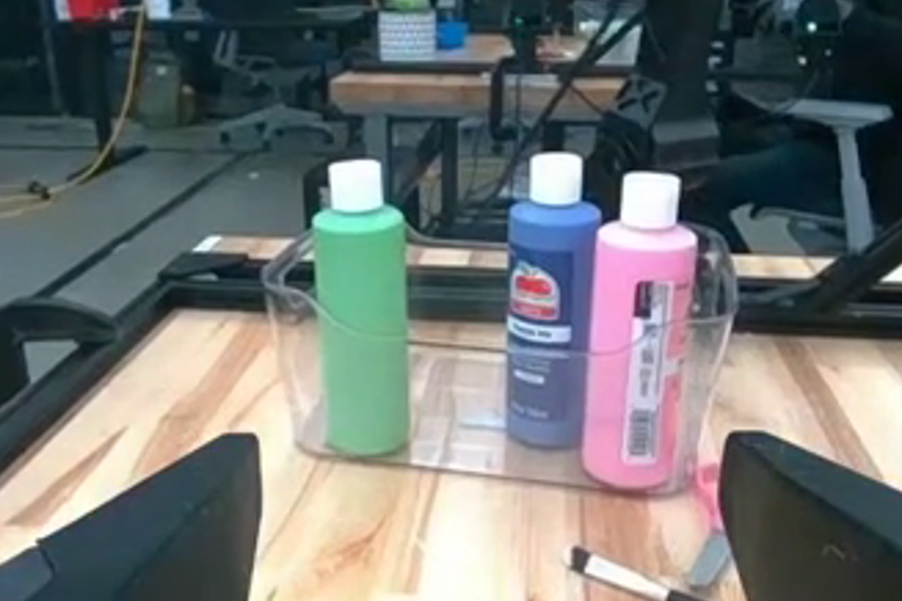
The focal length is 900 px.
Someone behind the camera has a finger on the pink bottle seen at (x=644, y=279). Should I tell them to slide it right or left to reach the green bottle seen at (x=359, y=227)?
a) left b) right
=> a) left
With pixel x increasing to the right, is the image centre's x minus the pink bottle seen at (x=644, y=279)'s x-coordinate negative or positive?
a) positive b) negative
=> b) negative
